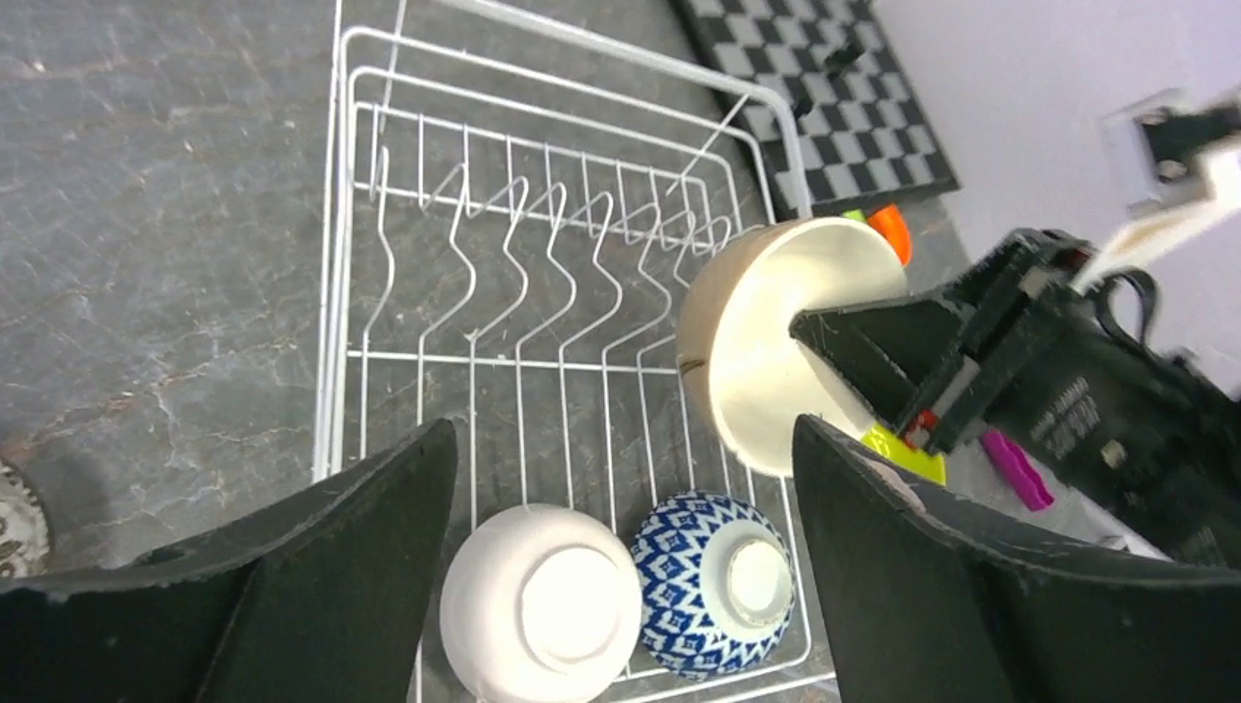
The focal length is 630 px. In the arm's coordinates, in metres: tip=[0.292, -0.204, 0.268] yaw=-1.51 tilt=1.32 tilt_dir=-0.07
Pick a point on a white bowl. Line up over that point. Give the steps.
White bowl: at (540, 601)
Where the gripper would land: (423, 545)
Gap right in the picture: about 0.045 m
Gap up in the picture: about -0.031 m
Picture right, in the arm's axes = (cos(yaw), sin(yaw)) = (cos(-1.51), sin(-1.51)) = (0.061, -0.998)
Picture up, in the arm's axes = (-sin(yaw), cos(yaw)) = (0.998, 0.061)
Move = gap right * picture right + gap up * picture up = 0.045 * (0.061, -0.998) + (-0.031) * (0.998, 0.061) = (-0.028, -0.047) m
Goal = tip + move = (0.292, -0.204) + (-0.028, -0.047) = (0.264, -0.251) m
Distance to move = sqrt((-0.028)^2 + (-0.047)^2) = 0.055 m
Lined up to begin with (within 0.02 m)? 0.055 >= 0.02, so no
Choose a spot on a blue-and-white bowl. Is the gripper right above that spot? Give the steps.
Blue-and-white bowl: at (709, 549)
Where the gripper would land: (423, 545)
Gap right in the picture: about 0.149 m
Gap up in the picture: about -0.002 m
Picture right, in the arm's axes = (cos(yaw), sin(yaw)) = (cos(-1.51), sin(-1.51)) = (0.061, -0.998)
Picture up, in the arm's axes = (-sin(yaw), cos(yaw)) = (0.998, 0.061)
Move = gap right * picture right + gap up * picture up = 0.149 * (0.061, -0.998) + (-0.002) * (0.998, 0.061) = (0.007, -0.149) m
Goal = tip + move = (0.292, -0.204) + (0.007, -0.149) = (0.299, -0.353) m
Distance to move = sqrt(0.007^2 + (-0.149)^2) = 0.149 m
Lined up (within 0.02 m)? 0.149 >= 0.02, so no
